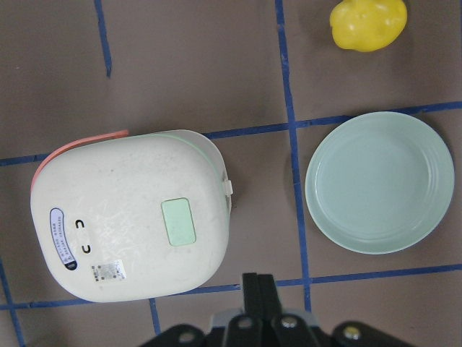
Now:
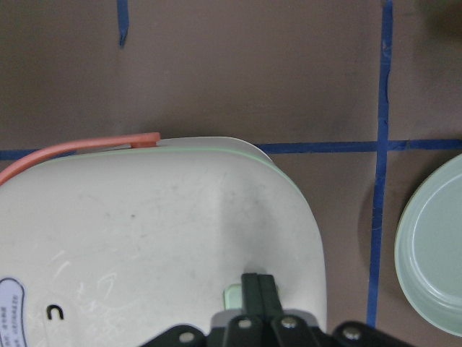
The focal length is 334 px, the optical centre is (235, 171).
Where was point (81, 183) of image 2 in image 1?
[86, 157]
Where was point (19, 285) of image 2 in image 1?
[61, 211]
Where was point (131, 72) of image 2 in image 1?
[117, 93]
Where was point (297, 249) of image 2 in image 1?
[196, 180]
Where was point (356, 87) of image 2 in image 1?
[267, 87]
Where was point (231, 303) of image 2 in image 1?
[165, 209]
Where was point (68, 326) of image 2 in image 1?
[86, 230]
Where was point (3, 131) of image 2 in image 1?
[38, 141]
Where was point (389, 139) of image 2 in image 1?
[296, 120]
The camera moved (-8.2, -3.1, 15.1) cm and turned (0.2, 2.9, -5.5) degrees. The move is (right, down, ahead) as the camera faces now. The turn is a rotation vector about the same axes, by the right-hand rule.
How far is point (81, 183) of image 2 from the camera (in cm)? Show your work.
Same point in image 1: (86, 157)
Lens distortion: small
Corrected for the turn = (86, 157) rotated by (-0.2, -2.9, 5.5) degrees = (67, 142)
Shift in y = 142 - 183 = -41 px
Pixels from centre = 142 - 171 = -29 px
Depth = (focal length × move down - pixels from centre × move ahead) / shift = (334 × (-3.1) - (-29) × 15.1) / (-41) = (-1035.4 - (-437.9)) / (-41) = -597.5 / (-41) = 14.6 cm
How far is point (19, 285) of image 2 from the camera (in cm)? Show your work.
Same point in image 1: (61, 211)
Lens distortion: small
Corrected for the turn = (61, 211) rotated by (-0.2, -2.9, 5.5) degrees = (36, 195)
Shift in y = 195 - 285 = -90 px
Pixels from centre = 195 - 171 = 24 px
Depth = (focal length × move down - pixels from centre × move ahead) / shift = (334 × (-3.1) - 24 × 15.1) / (-90) = (-1035.4 - 362.4) / (-90) = -1397.8 / (-90) = 15.5 cm
